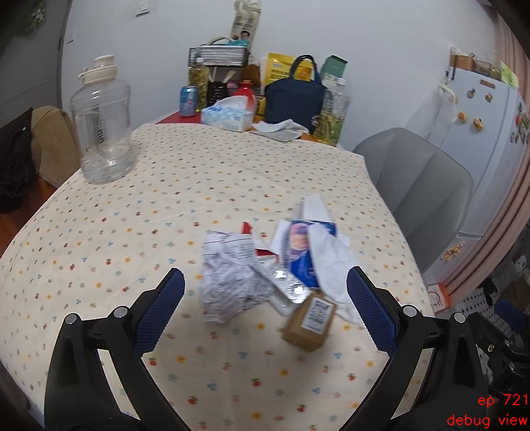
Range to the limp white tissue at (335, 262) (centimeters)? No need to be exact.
20 centimeters
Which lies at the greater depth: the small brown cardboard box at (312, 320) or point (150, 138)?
point (150, 138)
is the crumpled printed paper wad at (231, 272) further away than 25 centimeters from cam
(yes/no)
no
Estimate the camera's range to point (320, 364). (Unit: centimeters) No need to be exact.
14 centimeters
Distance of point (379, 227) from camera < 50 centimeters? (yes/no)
yes
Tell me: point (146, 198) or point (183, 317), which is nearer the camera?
point (183, 317)
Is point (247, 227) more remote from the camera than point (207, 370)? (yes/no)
yes
